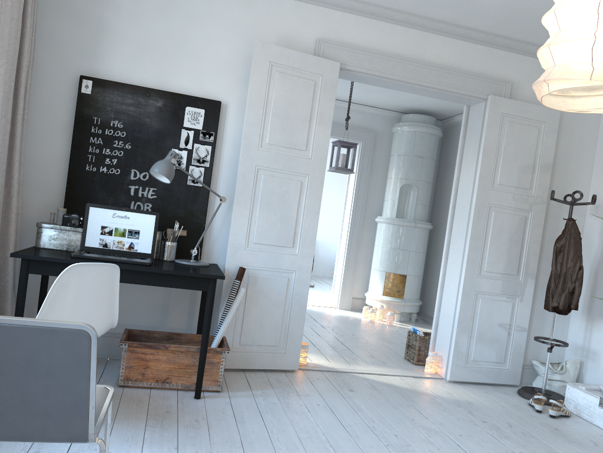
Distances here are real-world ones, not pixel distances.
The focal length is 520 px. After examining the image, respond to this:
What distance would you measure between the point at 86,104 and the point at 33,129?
15.3 inches

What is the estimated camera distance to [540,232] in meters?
4.37

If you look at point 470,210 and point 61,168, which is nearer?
point 61,168

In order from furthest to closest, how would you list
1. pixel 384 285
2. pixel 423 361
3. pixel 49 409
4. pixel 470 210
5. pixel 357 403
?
1. pixel 384 285
2. pixel 423 361
3. pixel 470 210
4. pixel 357 403
5. pixel 49 409

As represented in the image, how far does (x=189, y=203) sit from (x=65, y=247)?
87 cm

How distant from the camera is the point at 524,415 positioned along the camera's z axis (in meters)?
3.68

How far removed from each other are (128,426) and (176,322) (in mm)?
1218

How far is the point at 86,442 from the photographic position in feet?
4.90

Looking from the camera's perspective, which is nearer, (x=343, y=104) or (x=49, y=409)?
(x=49, y=409)

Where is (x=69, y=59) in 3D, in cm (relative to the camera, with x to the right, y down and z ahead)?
(-157, -119, 353)

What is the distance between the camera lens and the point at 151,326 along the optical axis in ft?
12.3

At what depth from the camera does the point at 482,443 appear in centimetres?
306

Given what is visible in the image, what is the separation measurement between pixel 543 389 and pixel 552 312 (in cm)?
71

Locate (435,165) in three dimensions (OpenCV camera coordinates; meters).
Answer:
(1.80, -0.95, 7.00)

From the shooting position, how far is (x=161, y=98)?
3.63 metres

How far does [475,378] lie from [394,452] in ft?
5.95

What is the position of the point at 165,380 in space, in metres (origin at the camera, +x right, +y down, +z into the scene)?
(-0.84, 0.89, 3.21)

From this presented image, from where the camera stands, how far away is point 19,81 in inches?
125

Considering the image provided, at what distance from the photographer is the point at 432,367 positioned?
441cm

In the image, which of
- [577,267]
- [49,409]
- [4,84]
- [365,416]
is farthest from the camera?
[577,267]

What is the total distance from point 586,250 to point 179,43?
12.2ft

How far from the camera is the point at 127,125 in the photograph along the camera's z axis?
11.8 feet

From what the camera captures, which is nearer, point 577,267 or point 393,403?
point 393,403
